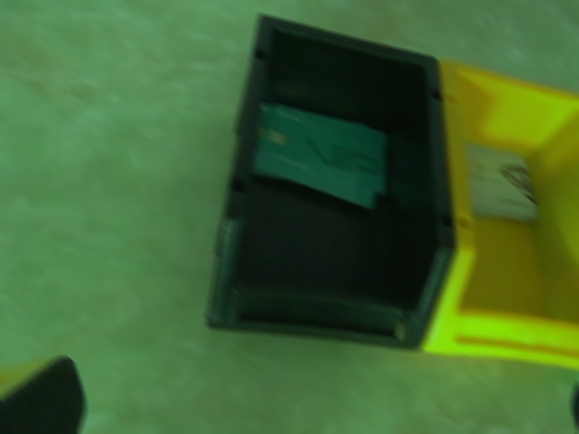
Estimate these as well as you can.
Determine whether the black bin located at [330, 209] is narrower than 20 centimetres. Yes.
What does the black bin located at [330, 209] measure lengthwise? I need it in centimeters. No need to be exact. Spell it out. Eighteen centimetres.
